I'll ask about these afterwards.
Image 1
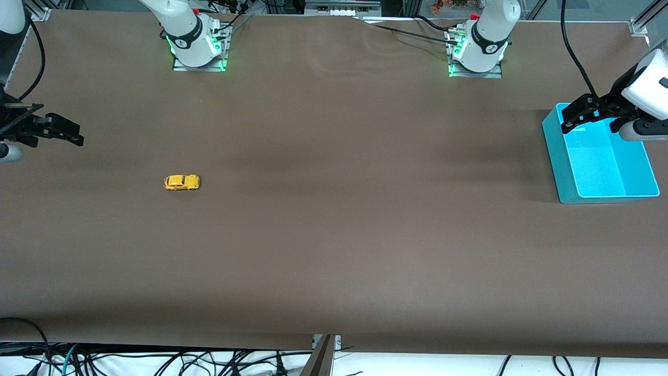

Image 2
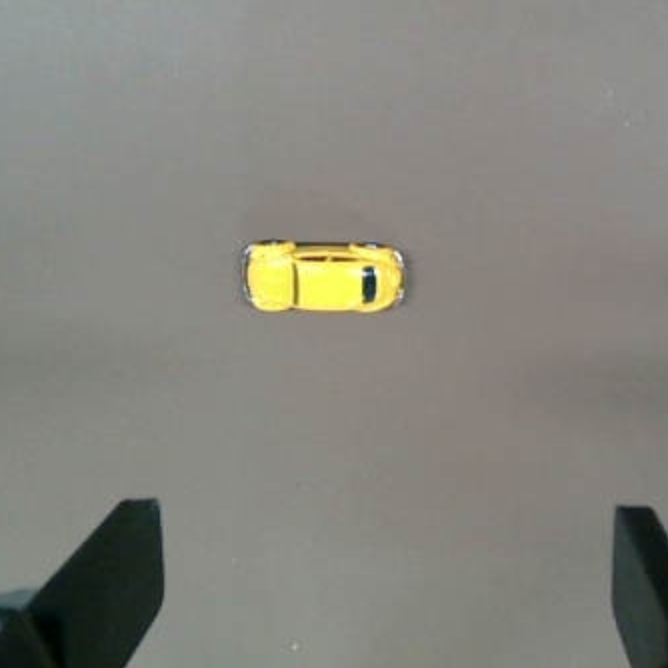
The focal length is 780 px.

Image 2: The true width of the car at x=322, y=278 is 0.045 m.
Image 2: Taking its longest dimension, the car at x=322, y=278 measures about 0.109 m.
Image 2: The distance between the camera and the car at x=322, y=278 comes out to 0.510 m.
